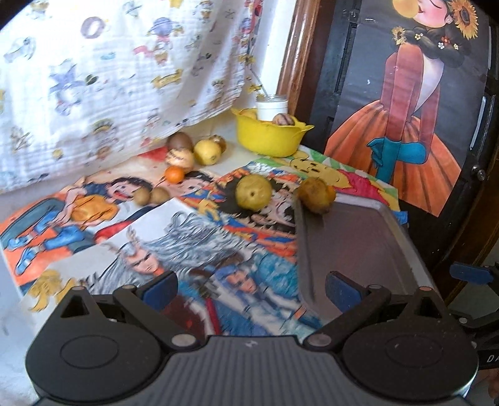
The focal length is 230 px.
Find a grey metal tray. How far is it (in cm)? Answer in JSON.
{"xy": [359, 244], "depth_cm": 32.1}
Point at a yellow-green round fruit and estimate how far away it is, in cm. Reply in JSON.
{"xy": [253, 191], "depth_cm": 31.8}
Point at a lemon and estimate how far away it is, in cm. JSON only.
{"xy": [207, 152], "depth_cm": 43.8}
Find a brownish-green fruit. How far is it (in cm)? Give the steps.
Position in the image: (313, 195)
Edge pixels: (300, 184), (331, 205)
Span in pixels = sqrt((331 - 300)^2 + (205 - 184)^2) = 37 px
Actual span: about 6.3 cm
Depth = focal length * actual span / span in pixels = 230 * 6.3 / 37 = 39.2 cm
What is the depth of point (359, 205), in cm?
42.5
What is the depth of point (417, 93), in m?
0.607
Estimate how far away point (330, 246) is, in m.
0.307
